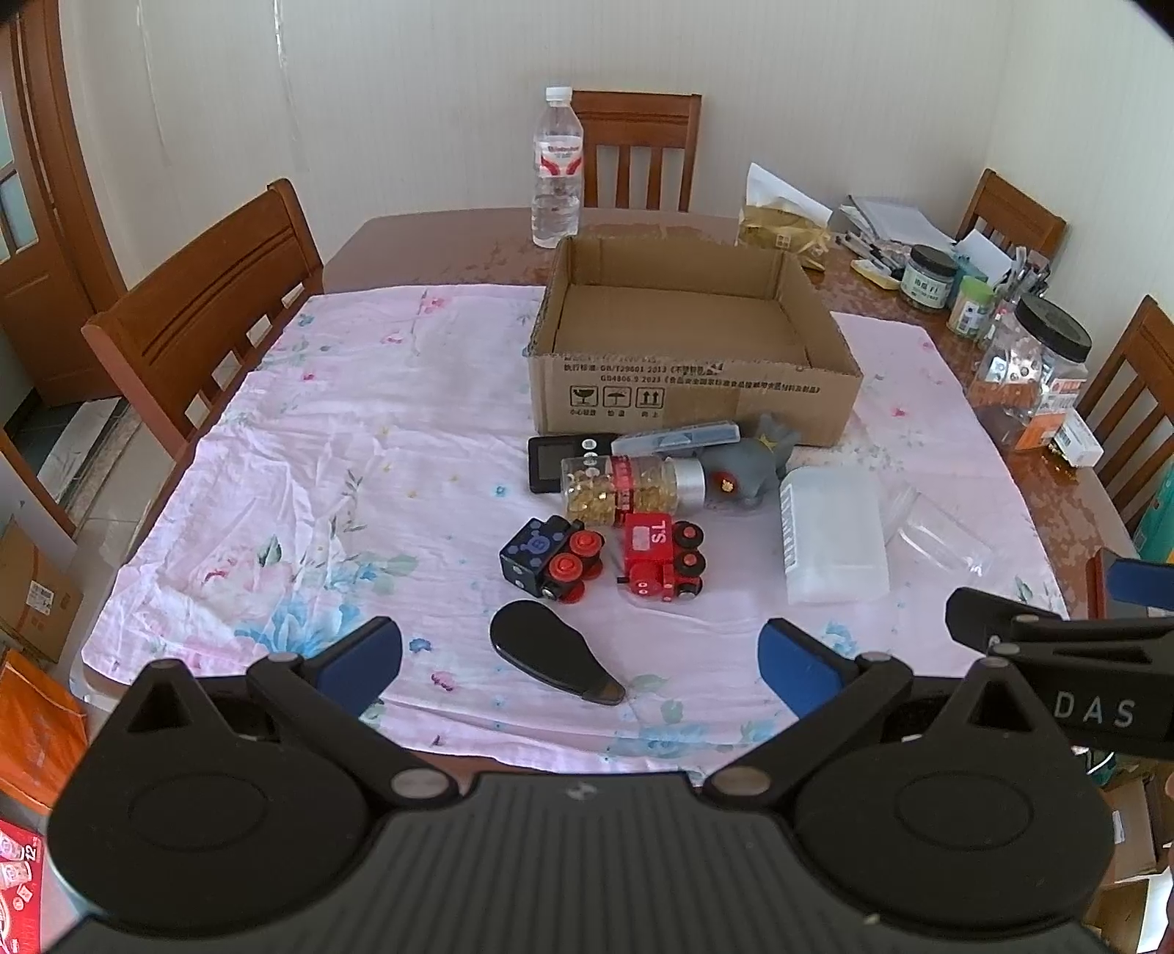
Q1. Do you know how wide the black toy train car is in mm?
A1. 51

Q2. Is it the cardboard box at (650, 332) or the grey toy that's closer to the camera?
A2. grey toy

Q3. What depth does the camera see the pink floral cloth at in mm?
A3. 384

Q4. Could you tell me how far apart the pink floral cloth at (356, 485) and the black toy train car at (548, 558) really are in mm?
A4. 167

